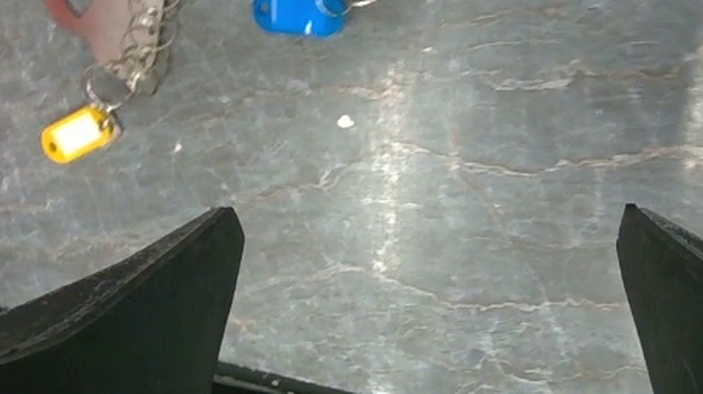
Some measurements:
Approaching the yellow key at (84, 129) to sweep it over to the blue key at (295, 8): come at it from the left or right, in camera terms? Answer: left
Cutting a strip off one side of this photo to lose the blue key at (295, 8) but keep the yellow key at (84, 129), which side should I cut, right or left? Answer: right
